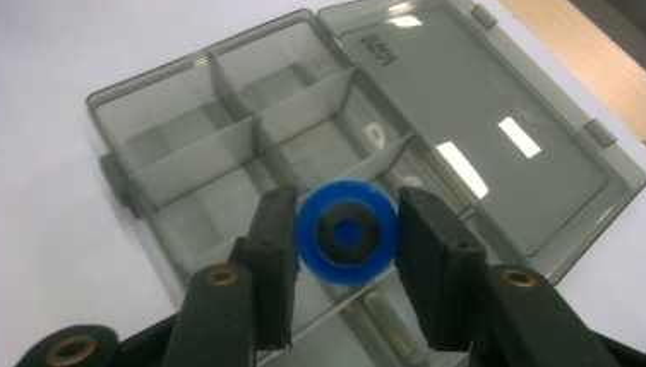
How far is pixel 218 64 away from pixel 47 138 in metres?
0.109

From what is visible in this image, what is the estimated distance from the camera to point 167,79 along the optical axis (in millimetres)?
189

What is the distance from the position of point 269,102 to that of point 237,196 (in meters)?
0.067

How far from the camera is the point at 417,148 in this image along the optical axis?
0.648 ft

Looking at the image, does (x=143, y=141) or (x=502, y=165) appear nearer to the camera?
(x=143, y=141)

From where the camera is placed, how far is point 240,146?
0.646 feet

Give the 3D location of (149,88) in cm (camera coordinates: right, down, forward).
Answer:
(-8.8, -4.8, 18.6)

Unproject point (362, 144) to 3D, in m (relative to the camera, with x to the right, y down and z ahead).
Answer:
(0.024, -0.024, 0.233)

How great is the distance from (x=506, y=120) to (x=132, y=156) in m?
0.240

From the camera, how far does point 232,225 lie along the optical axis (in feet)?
0.658

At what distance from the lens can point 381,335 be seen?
0.189 meters

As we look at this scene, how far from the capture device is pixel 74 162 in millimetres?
202

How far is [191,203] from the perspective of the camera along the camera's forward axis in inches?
7.95

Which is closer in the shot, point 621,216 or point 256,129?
point 256,129

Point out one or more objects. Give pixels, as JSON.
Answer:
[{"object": "blue ring", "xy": [345, 232]}]

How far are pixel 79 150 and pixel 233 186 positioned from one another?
89 mm

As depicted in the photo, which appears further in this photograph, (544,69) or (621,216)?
(544,69)

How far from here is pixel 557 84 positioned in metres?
0.282
